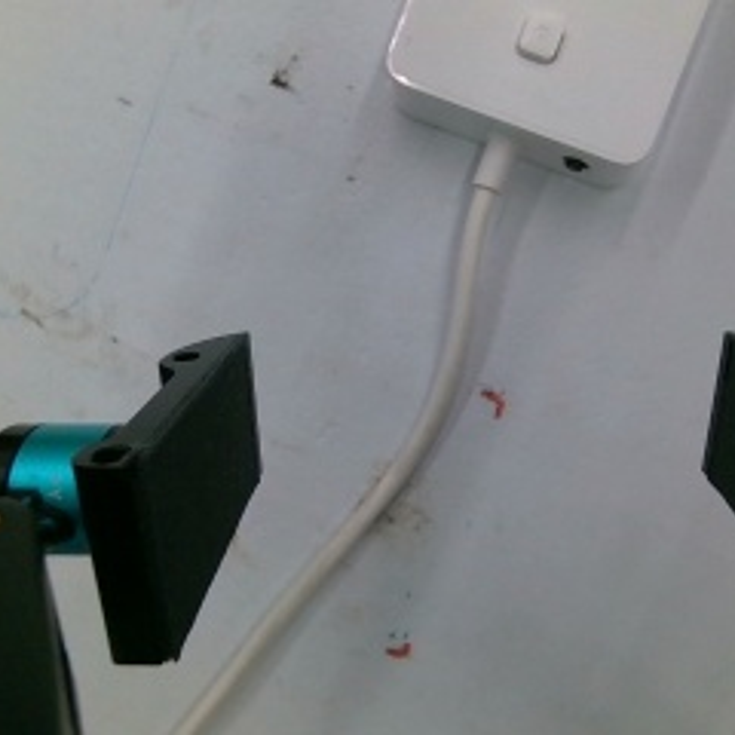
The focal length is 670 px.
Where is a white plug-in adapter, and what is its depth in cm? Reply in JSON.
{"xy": [552, 71], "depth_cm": 20.0}
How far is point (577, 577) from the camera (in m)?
0.237
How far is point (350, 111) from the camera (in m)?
0.234
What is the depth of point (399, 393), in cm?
23.8
